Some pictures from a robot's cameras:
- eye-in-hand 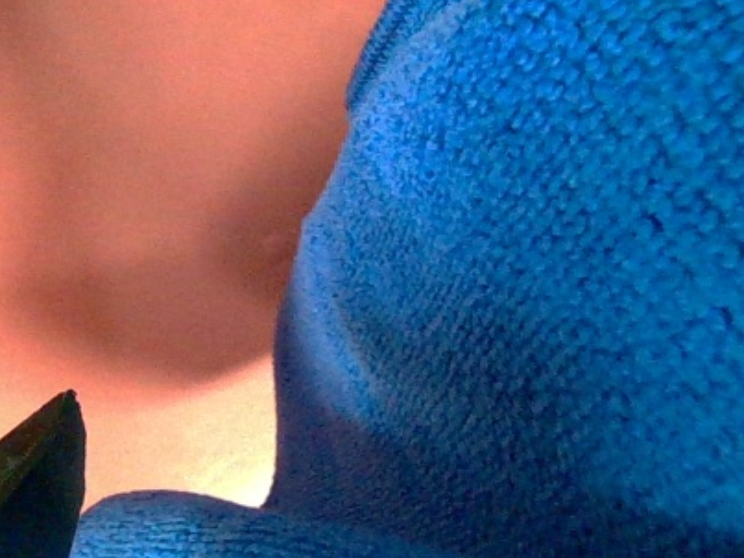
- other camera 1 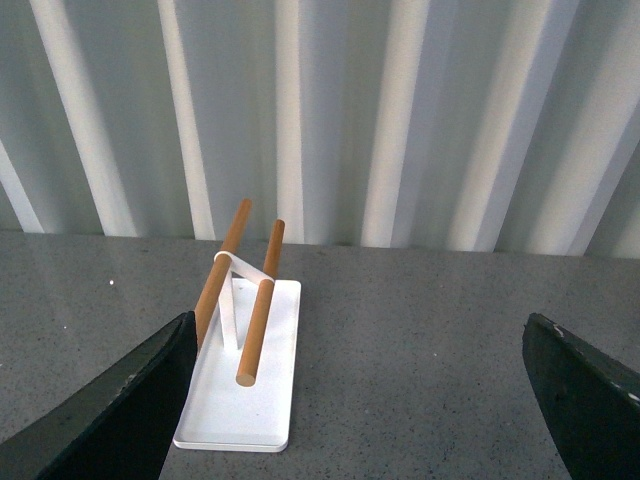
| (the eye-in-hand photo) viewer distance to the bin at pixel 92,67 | 9 inches |
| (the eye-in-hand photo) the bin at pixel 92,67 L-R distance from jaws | left 3 inches |
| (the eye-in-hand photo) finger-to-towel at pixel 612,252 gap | 2 inches |
